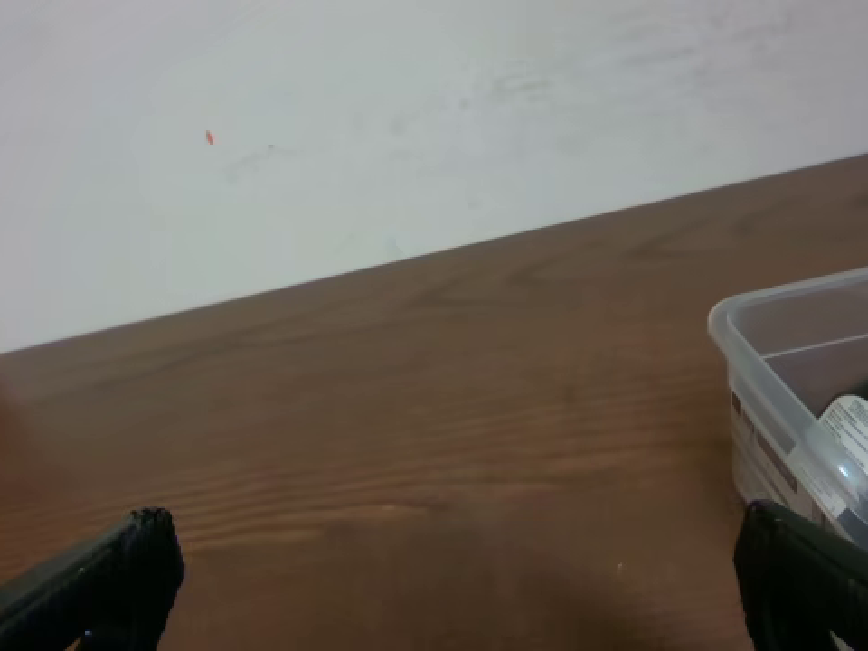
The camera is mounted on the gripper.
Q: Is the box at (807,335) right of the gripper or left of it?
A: Right.
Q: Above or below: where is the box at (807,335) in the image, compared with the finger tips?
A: Above.
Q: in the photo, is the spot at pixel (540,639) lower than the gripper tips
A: Yes.
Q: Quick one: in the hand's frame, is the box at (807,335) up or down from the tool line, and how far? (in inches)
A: 1.9 inches down.
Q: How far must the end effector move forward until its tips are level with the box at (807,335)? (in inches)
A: 6.6 inches.
